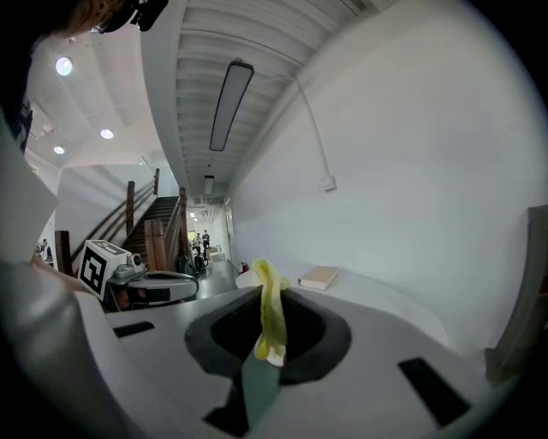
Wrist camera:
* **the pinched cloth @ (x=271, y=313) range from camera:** 8.4cm
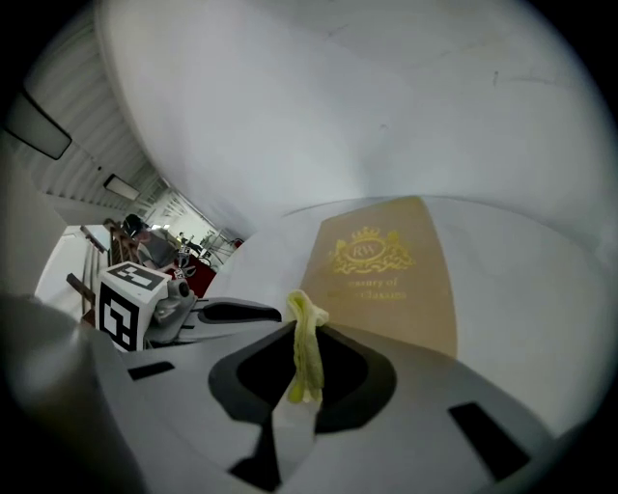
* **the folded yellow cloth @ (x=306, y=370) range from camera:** 8.6cm
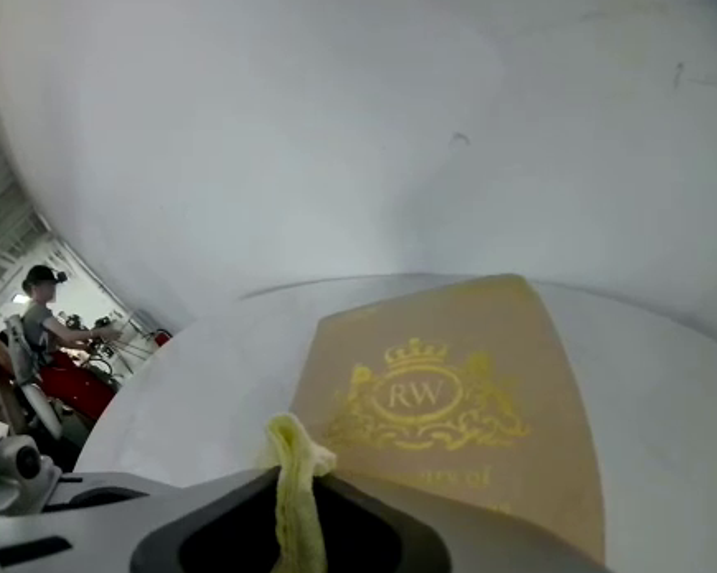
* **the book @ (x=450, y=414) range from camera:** 10.7cm
